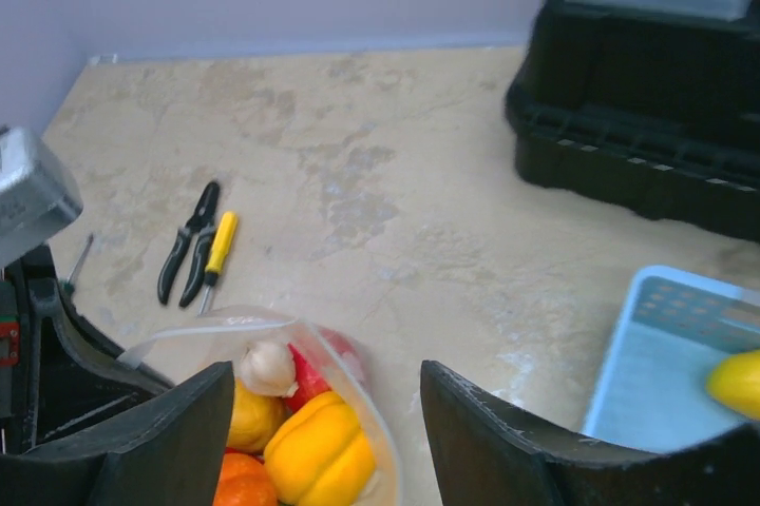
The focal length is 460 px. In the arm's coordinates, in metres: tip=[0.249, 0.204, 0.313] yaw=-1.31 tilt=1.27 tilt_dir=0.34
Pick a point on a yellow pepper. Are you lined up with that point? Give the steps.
Yellow pepper: pixel (319, 455)
Going straight down, the gripper lands at: (417, 465)
Gap right in the picture ≈ -0.058 m
Gap up in the picture ≈ -0.001 m
Picture right, in the arm's axes = (cos(yaw), sin(yaw)) = (cos(-1.31), sin(-1.31)) = (0.258, -0.966)
Picture up, in the arm's axes = (-sin(yaw), cos(yaw)) = (0.966, 0.258)
Move = gap right × picture right + gap up × picture up = -0.058 × (0.258, -0.966) + (-0.001) × (0.966, 0.258) = (-0.016, 0.056) m
Target = tip + move = (0.249, 0.204) + (-0.016, 0.056) = (0.233, 0.260) m
Distance to move = √((-0.016)² + 0.056²) = 0.058 m
Lined up (within 0.02 m)? 0.058 ≥ 0.02, so no
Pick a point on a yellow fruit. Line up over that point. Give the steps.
Yellow fruit: pixel (739, 384)
Going straight down, the gripper lands at: (417, 465)
Gap right in the picture ≈ 0.248 m
Gap up in the picture ≈ 0.041 m
Picture right, in the arm's axes = (cos(yaw), sin(yaw)) = (cos(-1.31), sin(-1.31)) = (0.258, -0.966)
Picture up, in the arm's axes = (-sin(yaw), cos(yaw)) = (0.966, 0.258)
Move = gap right × picture right + gap up × picture up = 0.248 × (0.258, -0.966) + 0.041 × (0.966, 0.258) = (0.104, -0.229) m
Target = tip + move = (0.249, 0.204) + (0.104, -0.229) = (0.353, -0.025) m
Distance to move = √(0.104² + (-0.229)²) = 0.252 m
Already lined up (within 0.02 m)? 0.252 ≥ 0.02, so no
